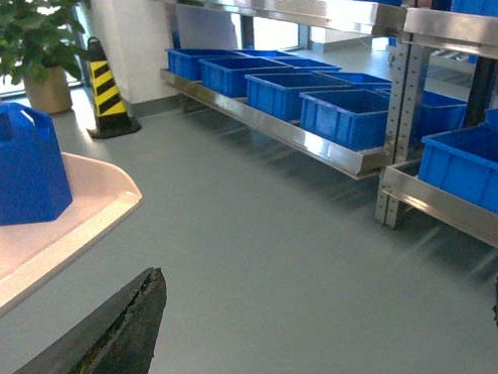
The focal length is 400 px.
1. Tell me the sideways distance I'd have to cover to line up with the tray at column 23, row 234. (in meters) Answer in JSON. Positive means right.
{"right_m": -0.206}
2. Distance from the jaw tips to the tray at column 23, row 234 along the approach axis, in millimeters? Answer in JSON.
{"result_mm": 155}
